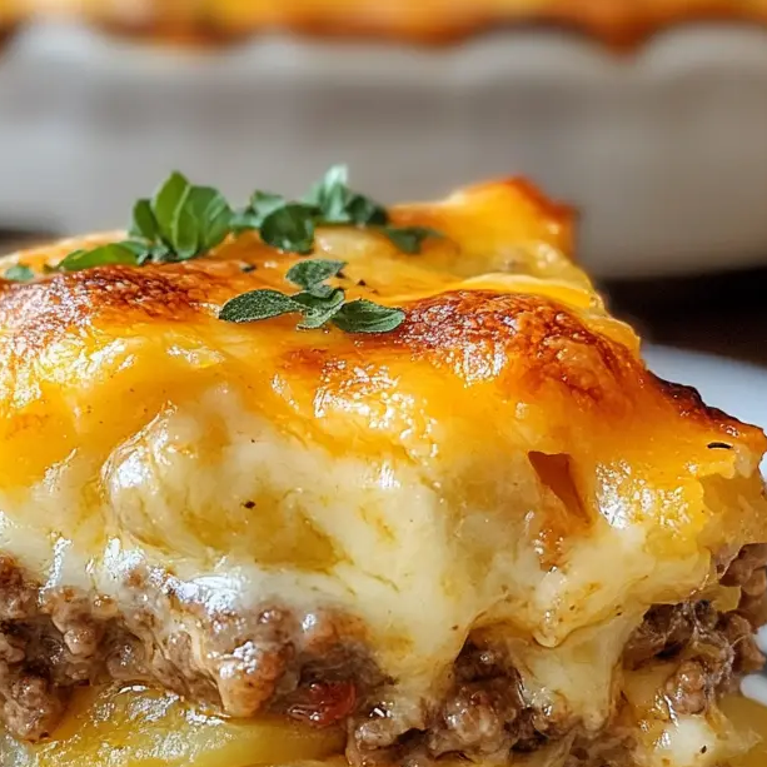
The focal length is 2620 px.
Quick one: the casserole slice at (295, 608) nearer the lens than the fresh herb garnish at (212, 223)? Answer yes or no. yes
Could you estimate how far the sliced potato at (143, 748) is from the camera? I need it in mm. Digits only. 253
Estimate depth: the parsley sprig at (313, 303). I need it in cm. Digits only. 25.8
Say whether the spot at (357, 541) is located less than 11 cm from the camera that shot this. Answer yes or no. no
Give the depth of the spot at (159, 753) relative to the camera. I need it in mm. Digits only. 252
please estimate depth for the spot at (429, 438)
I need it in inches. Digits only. 9.5
